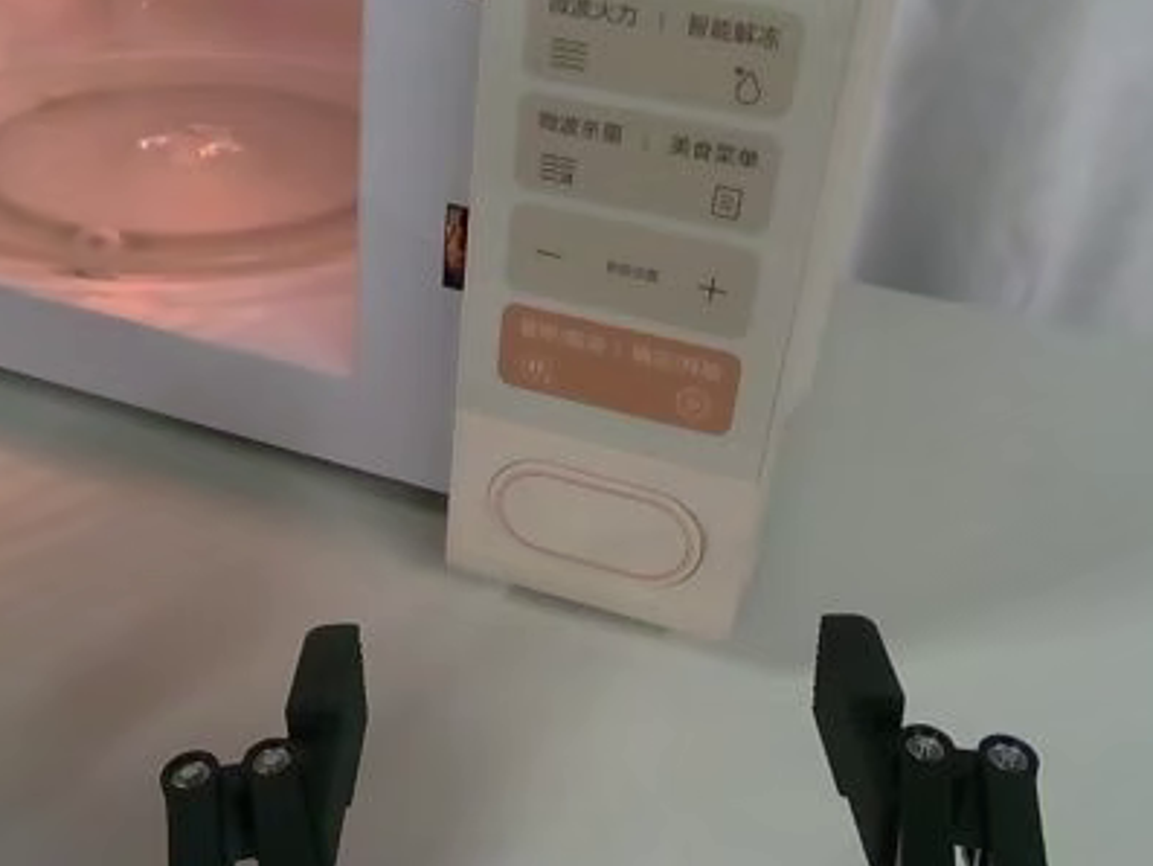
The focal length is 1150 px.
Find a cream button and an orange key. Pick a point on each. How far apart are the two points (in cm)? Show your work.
Cream button: at (596, 518), depth ~ 29.2 cm
Orange key: at (622, 370), depth ~ 27.2 cm
Difference across the image ~ 4.0 cm
Depth difference = 29.2 - 27.2 = 2.0 cm
Straight-line distance = sqrt(difference across the image**2 + depth difference**2) = sqrt(4.0**2 + 2.0**2) = 4.5 cm
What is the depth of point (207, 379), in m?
0.352
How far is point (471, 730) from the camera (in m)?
0.283
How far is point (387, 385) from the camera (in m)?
0.320
